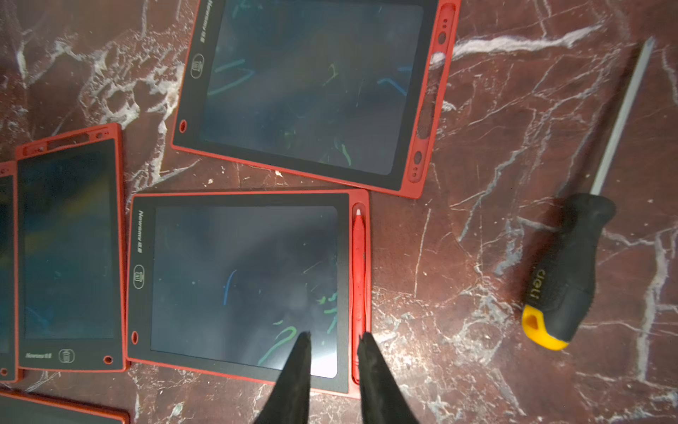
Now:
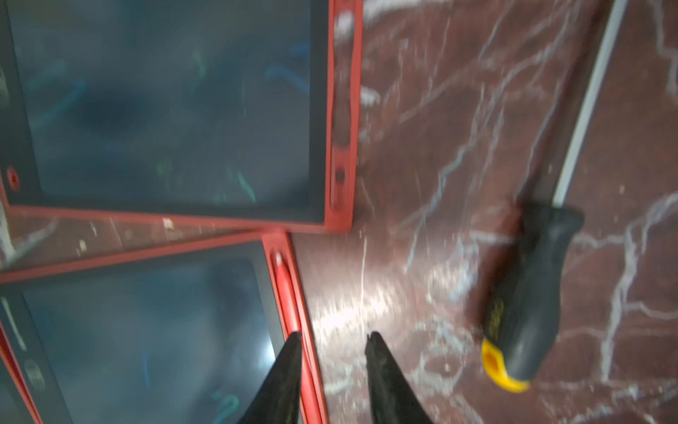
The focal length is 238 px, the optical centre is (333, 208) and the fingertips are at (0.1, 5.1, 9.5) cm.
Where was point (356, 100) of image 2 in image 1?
[439, 106]
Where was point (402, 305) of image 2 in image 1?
[453, 270]
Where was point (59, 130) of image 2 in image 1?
[226, 99]
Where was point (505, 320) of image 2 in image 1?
[545, 284]
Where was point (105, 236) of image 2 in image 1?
[229, 178]
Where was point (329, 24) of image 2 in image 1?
[427, 56]
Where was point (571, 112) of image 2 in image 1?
[605, 134]
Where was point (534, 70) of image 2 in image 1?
[576, 103]
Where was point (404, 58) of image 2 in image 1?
[477, 84]
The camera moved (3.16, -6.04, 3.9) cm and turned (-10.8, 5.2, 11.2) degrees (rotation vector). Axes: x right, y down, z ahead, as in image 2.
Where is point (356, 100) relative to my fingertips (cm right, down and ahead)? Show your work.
In image 1: (439, 106)
Lens distortion: small
Corrected for the turn = (439, 106) rotated by (10.8, -5.2, -11.2) degrees = (397, 33)
Disparity in y = 33 − 100 = -67 px
Pixels from centre = 33 − 208 = -175 px
Depth = (focal length × move down − pixels from centre × move ahead) ÷ disparity = (238 × (-6.04) − (-175) × 3.9) ÷ (-67) = (-1437.52 − (-682.5)) ÷ (-67) = -755.02 ÷ (-67) = 11.3 cm
Right of the camera ≈ 1.1 cm
Down from the camera ≈ -4.8 cm
Offset = (right, down, depth) − fingertips = (1.1, -4.8, 11.3) − (0.1, 5.1, 9.5) = (1.0, -9.9, 1.8) cm
Would closing now pinch that exact spot? no
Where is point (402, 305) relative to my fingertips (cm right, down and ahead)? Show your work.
In image 1: (453, 270)
Lens distortion: small
Corrected for the turn = (453, 270) rotated by (10.8, -5.2, -11.2) degrees = (430, 202)
Disparity in y = 202 − 305 = -103 px
Pixels from centre = 202 − 208 = -6 px
Depth = (focal length × move down − pixels from centre × move ahead) ÷ disparity = (238 × (-6.04) − (-6) × 3.9) ÷ (-103) = (-1437.52 − (-23.4)) ÷ (-103) = -1414.12 ÷ (-103) = 13.7 cm
Right of the camera ≈ 4.0 cm
Down from the camera ≈ 5.2 cm
Offset = (right, down, depth) − fingertips = (4.0, 5.2, 13.7) − (0.1, 5.1, 9.5) = (3.9, 0.1, 4.2) cm
Would closing now pinch that exact spot? no
